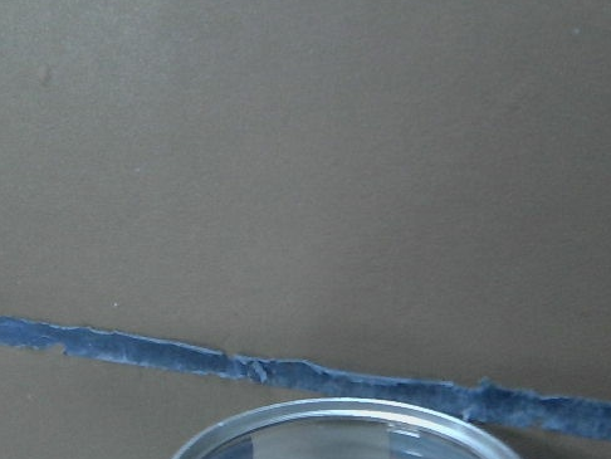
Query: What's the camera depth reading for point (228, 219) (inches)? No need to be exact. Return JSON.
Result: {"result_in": 6}
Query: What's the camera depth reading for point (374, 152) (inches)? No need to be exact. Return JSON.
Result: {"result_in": 6}
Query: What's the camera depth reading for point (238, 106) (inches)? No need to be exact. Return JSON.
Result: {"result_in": 6}
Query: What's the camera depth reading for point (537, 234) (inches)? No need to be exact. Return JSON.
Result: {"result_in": 6}
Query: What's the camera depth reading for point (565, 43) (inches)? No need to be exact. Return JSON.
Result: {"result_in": 5}
